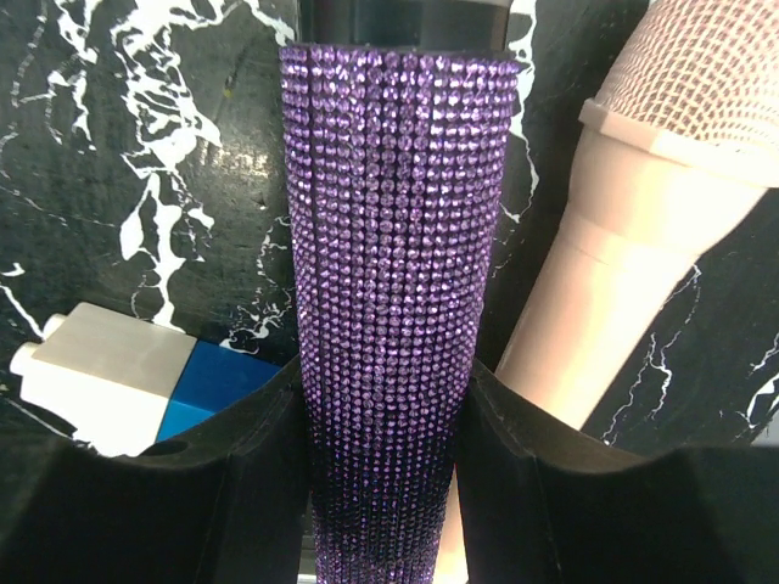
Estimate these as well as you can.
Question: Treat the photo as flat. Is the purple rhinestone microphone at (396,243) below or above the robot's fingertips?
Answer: Above

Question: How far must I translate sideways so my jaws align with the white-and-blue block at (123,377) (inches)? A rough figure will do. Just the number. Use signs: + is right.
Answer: -3

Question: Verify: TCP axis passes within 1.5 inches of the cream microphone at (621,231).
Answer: No

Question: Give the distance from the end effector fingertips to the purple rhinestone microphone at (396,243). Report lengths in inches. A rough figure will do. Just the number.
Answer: 3

